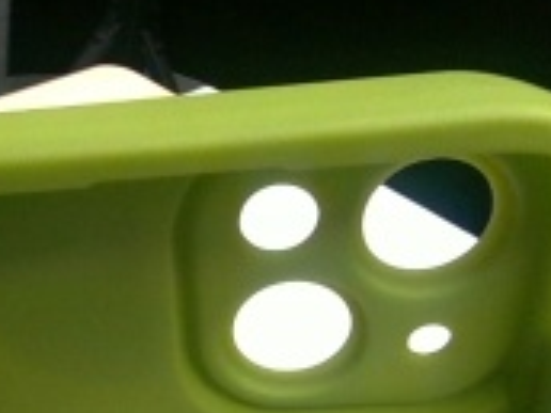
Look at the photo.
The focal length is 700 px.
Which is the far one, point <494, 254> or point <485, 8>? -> Point <485, 8>.
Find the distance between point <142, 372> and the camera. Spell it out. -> Eight centimetres.
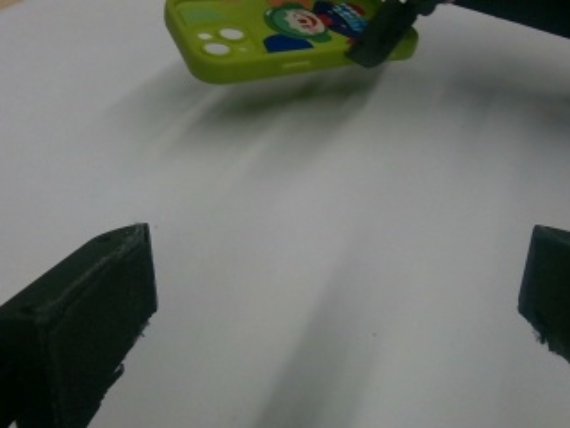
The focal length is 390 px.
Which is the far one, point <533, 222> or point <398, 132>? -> Point <398, 132>.
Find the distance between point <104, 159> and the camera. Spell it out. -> Twenty-four centimetres.
